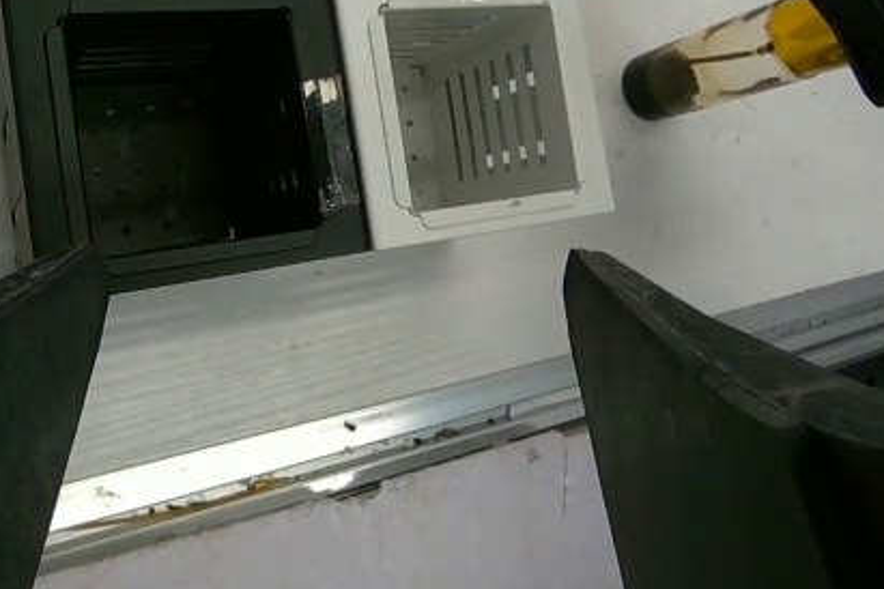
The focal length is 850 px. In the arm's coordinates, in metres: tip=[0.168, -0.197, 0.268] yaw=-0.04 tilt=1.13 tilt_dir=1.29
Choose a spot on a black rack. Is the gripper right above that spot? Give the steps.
Black rack: pixel (160, 24)
Going straight down, the gripper lands at: (164, 292)
Gap right in the image ≈ -0.003 m
Gap up in the image ≈ 0.090 m
Image right, in the arm's axes = (cos(yaw), sin(yaw)) = (cos(-0.04), sin(-0.04)) = (0.999, -0.040)
Image up, in the arm's axes = (-sin(yaw), cos(yaw)) = (0.040, 0.999)
Move = gap right × image right + gap up × image up = -0.003 × (0.999, -0.040) + 0.090 × (0.040, 0.999) = (0.001, 0.090) m
Goal = tip + move = (0.168, -0.197) + (0.001, 0.090) = (0.169, -0.107) m
Length of the move = √(0.001² + 0.090²) = 0.090 m
Lined up (within 0.02 m)? 0.090 ≥ 0.02, so no
